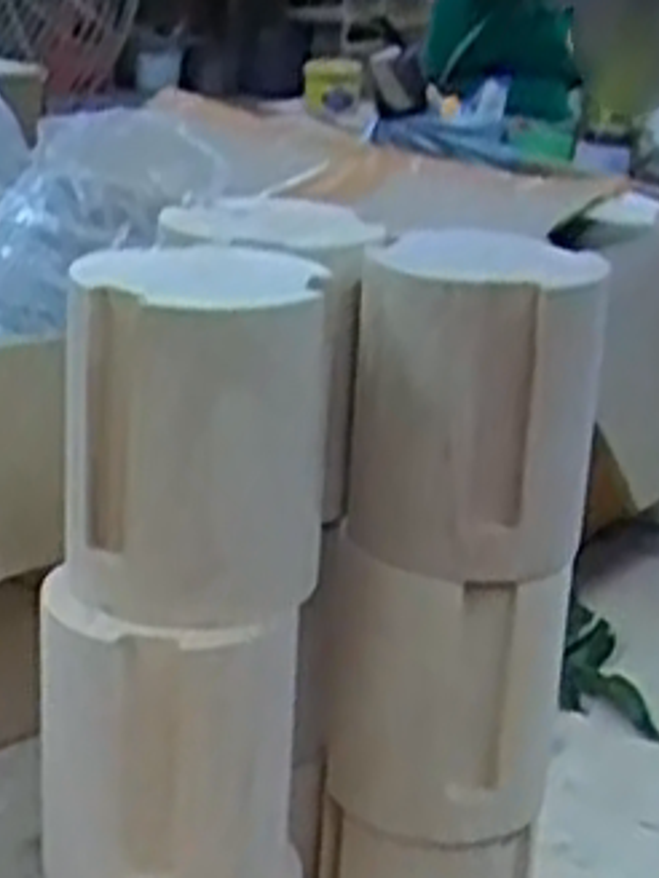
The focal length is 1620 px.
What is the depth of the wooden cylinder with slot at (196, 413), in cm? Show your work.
Endpoints: (203, 244), (201, 628)
Physical size: about 11.7 cm
Size in pixels = sqrt((203 - 201)^2 + (628 - 244)^2) = 384 px
Distance = focal length * physical size / size in pixels = 1620 * 11.7 / 384 = 49.4 cm
